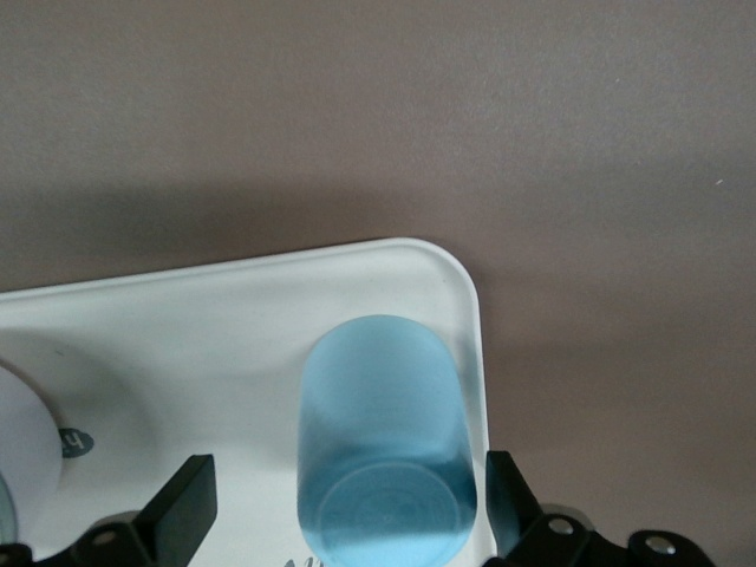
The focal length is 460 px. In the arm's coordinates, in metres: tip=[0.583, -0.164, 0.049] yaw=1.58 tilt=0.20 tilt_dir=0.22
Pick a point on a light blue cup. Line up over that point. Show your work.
Light blue cup: at (384, 431)
Going straight down, the gripper lands at: (352, 461)
Error right in the picture ≈ 0.010 m
Error up in the picture ≈ 0.026 m
Picture right, in the arm's axes = (cos(yaw), sin(yaw)) = (cos(1.58), sin(1.58)) = (-0.009, 1.000)
Picture up, in the arm's axes = (-sin(yaw), cos(yaw)) = (-1.000, -0.009)
Move = error right × picture right + error up × picture up = 0.010 × (-0.009, 1.000) + 0.026 × (-1.000, -0.009) = (-0.026, 0.010) m
New position = tip + move = (0.583, -0.164) + (-0.026, 0.010) = (0.557, -0.154) m
Distance to move = √((-0.026)² + 0.010²) = 0.028 m
Lined up to begin with (within 0.02 m)? 0.028 ≥ 0.02, so no
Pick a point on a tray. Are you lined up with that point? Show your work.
Tray: at (177, 343)
Going straight down, the gripper lands at: (352, 461)
Error right in the picture ≈ -0.080 m
Error up in the picture ≈ 0.025 m
Picture right, in the arm's axes = (cos(yaw), sin(yaw)) = (cos(1.58), sin(1.58)) = (-0.009, 1.000)
Picture up, in the arm's axes = (-sin(yaw), cos(yaw)) = (-1.000, -0.009)
Move = error right × picture right + error up × picture up = -0.080 × (-0.009, 1.000) + 0.025 × (-1.000, -0.009) = (-0.024, -0.080) m
New position = tip + move = (0.583, -0.164) + (-0.024, -0.080) = (0.559, -0.244) m
Distance to move = √((-0.024)² + (-0.080)²) = 0.084 m
Lined up (within 0.02 m)? 0.084 ≥ 0.02, so no
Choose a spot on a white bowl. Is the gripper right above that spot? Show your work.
White bowl: at (24, 438)
Going straight down, the gripper lands at: (352, 461)
Error right in the picture ≈ -0.135 m
Error up in the picture ≈ -0.004 m
Picture right, in the arm's axes = (cos(yaw), sin(yaw)) = (cos(1.58), sin(1.58)) = (-0.009, 1.000)
Picture up, in the arm's axes = (-sin(yaw), cos(yaw)) = (-1.000, -0.009)
Move = error right × picture right + error up × picture up = -0.135 × (-0.009, 1.000) + (-0.004) × (-1.000, -0.009) = (0.005, -0.135) m
New position = tip + move = (0.583, -0.164) + (0.005, -0.135) = (0.588, -0.299) m
Distance to move = √(0.005² + (-0.135)²) = 0.135 m
Lined up (within 0.02 m)? 0.135 ≥ 0.02, so no
